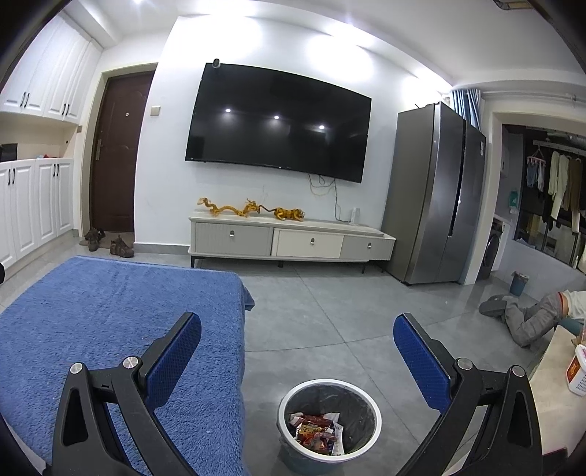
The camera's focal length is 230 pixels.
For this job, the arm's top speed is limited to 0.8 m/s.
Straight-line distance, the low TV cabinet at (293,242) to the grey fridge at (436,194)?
approx. 1.28 meters
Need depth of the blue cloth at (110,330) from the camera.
approx. 0.28 meters
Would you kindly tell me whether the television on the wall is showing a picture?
No, it is not.
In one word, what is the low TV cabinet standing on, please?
Floor
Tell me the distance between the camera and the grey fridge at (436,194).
approx. 1.61 meters
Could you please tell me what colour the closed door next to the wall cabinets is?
The door is dark brown.
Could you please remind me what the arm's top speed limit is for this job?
The arm's top speed limit is 0.8 m/s.
